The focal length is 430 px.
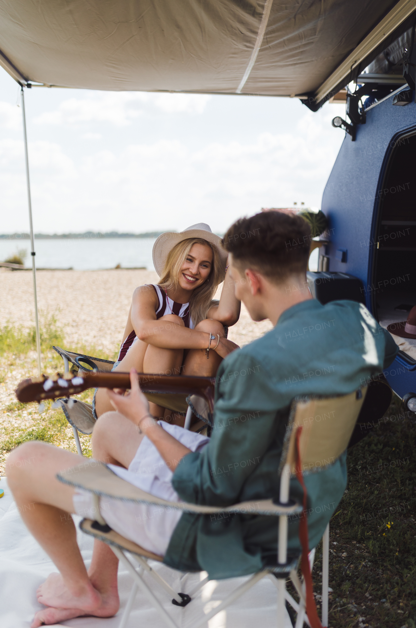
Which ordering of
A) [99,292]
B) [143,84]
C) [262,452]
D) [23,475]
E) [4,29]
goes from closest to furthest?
[262,452], [23,475], [4,29], [143,84], [99,292]

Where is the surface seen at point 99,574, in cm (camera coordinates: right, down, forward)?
(-40, 97, 161)

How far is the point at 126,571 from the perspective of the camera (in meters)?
1.93

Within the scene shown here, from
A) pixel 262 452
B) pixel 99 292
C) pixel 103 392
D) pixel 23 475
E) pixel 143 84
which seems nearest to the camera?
pixel 262 452

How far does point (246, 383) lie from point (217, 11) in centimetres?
232

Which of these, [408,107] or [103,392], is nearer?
[103,392]

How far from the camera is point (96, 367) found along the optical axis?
92.0 inches

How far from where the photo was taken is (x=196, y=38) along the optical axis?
2.73 meters

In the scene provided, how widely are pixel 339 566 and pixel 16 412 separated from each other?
290 centimetres

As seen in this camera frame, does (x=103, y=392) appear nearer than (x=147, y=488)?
No

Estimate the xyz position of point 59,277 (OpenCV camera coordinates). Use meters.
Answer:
(-5.59, -1.37, 16.30)

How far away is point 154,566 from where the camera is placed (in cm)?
200

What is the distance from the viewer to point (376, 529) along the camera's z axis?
2.27 m

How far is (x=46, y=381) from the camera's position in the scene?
4.56ft

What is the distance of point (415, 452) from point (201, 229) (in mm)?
2146

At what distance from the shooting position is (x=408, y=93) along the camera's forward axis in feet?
8.79

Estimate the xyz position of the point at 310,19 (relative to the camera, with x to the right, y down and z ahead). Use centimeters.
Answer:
(60, -171, 251)

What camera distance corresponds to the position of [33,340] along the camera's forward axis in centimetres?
600

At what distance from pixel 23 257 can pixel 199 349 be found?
63.1 feet

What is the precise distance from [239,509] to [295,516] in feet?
0.77

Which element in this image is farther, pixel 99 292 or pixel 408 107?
pixel 99 292

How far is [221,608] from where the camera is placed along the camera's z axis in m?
1.20

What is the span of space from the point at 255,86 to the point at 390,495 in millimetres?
3293
